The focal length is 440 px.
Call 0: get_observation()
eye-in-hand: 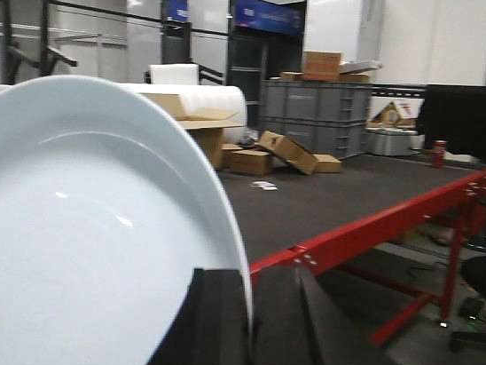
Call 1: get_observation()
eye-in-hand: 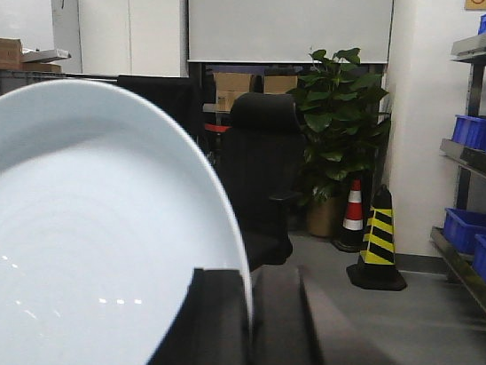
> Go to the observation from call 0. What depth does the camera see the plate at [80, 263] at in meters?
Approx. 0.173 m.
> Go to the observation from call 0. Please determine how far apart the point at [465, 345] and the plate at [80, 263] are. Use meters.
Approx. 2.527 m.
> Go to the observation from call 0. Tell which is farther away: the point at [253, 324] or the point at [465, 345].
The point at [465, 345].
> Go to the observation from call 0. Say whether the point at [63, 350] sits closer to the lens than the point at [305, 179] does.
Yes.
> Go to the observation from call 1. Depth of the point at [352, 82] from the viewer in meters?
Approx. 2.909 m.
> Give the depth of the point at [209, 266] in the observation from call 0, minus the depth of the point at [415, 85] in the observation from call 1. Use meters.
-2.328 m.
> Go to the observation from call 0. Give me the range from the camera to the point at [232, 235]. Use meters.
Approx. 0.140 m.
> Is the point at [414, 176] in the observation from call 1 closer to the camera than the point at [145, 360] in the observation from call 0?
No.
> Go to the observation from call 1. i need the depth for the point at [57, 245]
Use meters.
Approx. 0.166 m.
